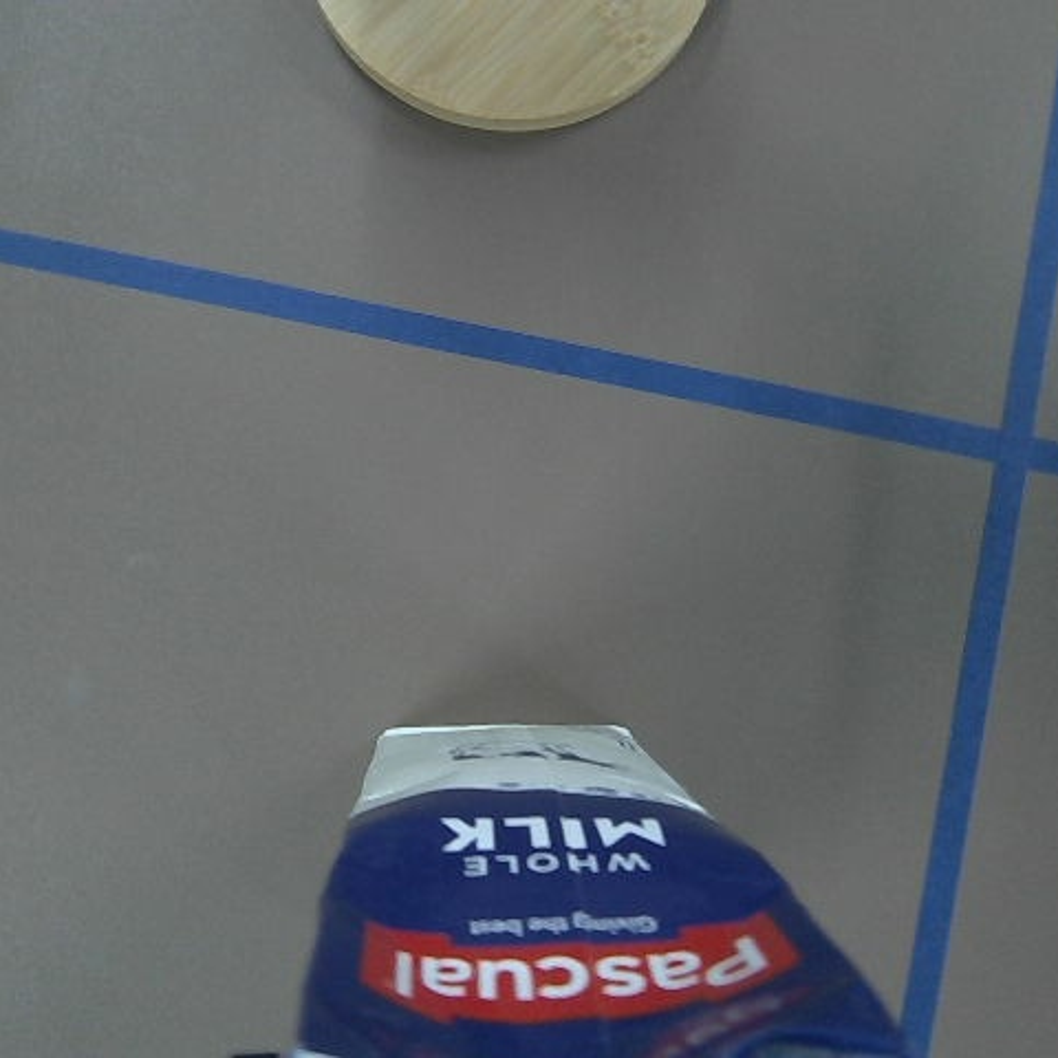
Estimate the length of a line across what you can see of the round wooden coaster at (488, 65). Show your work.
Real size: about 9.0 cm
Edge pixels: (360, 65), (666, 65)
Size in the image = 666 - 360 = 306 px
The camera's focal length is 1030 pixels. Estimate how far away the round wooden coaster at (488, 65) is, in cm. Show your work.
Distance from the camera = focal length * real size / size in the image = 1030 * 9.0 / 306 = 30.3 cm
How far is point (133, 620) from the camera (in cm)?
30.2
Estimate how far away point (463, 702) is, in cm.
30.3
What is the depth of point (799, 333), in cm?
31.1
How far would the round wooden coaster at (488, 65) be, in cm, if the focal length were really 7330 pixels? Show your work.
Distance from the camera = focal length * real size / size in the image = 7330 * 9.0 / 306 = 215.6 cm
